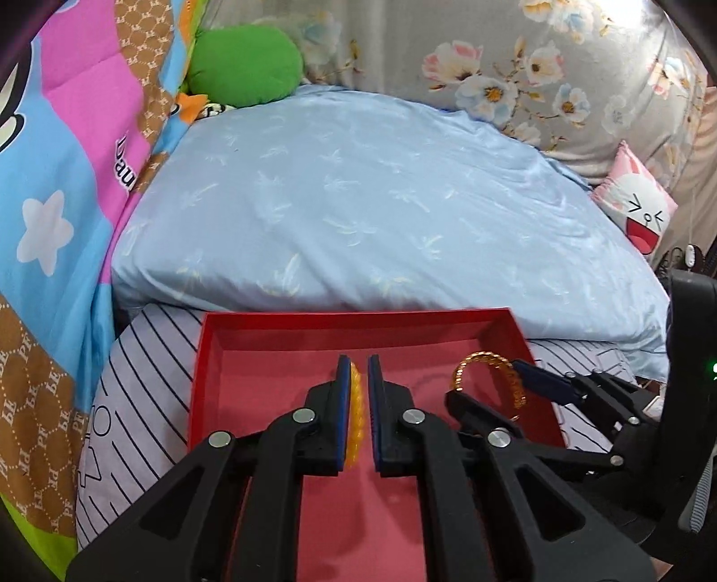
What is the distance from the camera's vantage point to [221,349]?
0.184 m

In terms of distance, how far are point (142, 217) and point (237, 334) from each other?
18.5 centimetres

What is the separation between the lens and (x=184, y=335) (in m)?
0.195

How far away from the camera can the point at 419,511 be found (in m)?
0.140

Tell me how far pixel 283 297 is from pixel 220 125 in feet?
1.422

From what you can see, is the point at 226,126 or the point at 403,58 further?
the point at 403,58

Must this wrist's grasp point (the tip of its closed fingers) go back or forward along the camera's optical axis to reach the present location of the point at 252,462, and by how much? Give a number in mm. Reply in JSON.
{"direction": "back", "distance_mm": 70}

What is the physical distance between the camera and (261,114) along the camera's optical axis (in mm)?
478

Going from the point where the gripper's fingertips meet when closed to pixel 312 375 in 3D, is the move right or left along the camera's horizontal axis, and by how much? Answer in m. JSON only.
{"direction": "left", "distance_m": 0.033}

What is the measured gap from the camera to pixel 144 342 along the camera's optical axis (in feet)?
0.596

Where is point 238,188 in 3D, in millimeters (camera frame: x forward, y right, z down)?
(272, -133, -114)

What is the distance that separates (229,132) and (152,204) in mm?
238

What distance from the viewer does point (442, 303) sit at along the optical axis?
0.223m

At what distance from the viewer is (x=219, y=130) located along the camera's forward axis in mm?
391

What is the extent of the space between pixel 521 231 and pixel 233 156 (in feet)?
1.394

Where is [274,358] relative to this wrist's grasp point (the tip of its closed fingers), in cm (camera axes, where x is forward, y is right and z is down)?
(6.6, -6.3, 1.6)

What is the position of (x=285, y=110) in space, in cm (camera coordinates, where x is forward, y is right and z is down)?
(51.2, -16.5, -40.8)

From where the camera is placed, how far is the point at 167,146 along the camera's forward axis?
30.6 cm

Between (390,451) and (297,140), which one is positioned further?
(297,140)

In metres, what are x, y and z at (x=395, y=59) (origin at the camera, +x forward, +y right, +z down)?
(0.613, 0.112, -0.703)

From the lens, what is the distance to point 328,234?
0.248 metres

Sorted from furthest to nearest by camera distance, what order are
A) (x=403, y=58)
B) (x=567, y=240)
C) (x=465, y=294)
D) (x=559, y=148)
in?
(x=559, y=148) > (x=403, y=58) > (x=567, y=240) > (x=465, y=294)

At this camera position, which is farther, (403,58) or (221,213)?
(403,58)

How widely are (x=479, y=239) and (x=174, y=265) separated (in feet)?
1.051

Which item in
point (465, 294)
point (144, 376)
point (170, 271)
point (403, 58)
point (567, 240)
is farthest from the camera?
point (403, 58)

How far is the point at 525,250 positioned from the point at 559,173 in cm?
78.5

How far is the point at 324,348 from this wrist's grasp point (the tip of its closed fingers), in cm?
7.9
